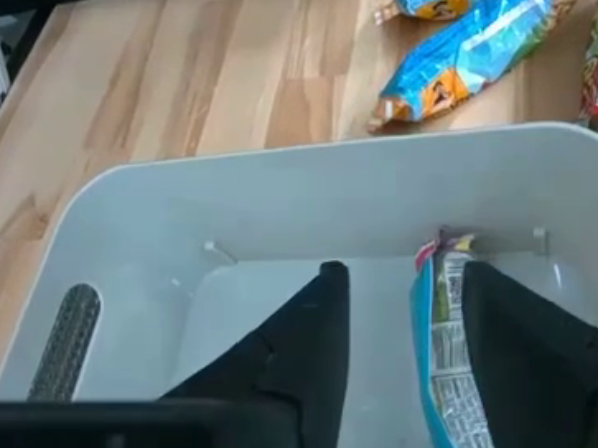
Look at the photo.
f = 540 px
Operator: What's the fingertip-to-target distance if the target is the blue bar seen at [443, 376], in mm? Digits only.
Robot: 87
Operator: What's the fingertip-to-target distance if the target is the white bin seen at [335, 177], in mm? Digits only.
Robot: 86
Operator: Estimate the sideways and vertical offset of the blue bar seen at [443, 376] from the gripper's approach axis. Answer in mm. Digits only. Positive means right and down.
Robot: [16, 65]
